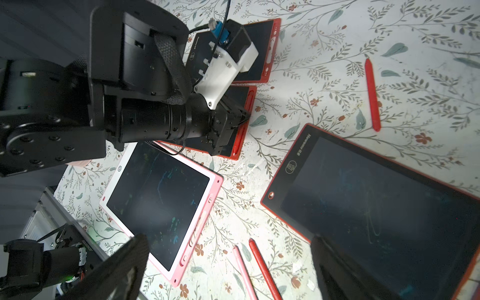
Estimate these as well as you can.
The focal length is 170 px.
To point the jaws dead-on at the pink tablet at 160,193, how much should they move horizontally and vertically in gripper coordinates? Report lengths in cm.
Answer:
The alignment correction needed for the pink tablet at 160,193 in the end effector's frame is 14.9 cm left and 14.4 cm down.
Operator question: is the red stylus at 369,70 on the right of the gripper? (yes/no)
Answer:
yes
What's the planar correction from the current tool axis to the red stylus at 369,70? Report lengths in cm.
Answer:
To line the gripper up with the red stylus at 369,70 in its own frame, it should move 21.0 cm right and 7.1 cm up.
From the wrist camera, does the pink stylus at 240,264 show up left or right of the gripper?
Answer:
In this image, the pink stylus at 240,264 sits on the gripper's right.
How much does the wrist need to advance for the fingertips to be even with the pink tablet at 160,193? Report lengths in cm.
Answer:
To be level with the pink tablet at 160,193, the gripper must still advance 20.5 cm.
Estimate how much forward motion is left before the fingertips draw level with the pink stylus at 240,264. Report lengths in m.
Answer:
Only counting the approach direction, the pink stylus at 240,264 is forward of the fingertip plane by 0.090 m.
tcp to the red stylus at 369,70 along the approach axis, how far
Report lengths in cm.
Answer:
To be level with the red stylus at 369,70, the gripper must still advance 22.3 cm.
